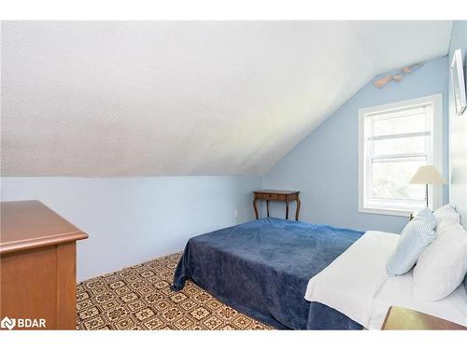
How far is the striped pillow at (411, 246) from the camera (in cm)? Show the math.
Endpoints: (433, 214), (388, 274)
Real size ≈ 43.6 cm
Size in the image = √((433 − 388)² + (274 − 214)²) = 75 px
Focal length ≈ 230 px
Depth = focal length × real size ÷ size in the image = 230 × 43.6 ÷ 75 = 133.7 cm
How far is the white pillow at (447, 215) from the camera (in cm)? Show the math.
Endpoints: (433, 214), (459, 214)
Real size ≈ 18.2 cm
Size in the image = 459 − 433 = 26 px
Depth = focal length × real size ÷ size in the image = 230 × 18.2 ÷ 26 = 161.0 cm
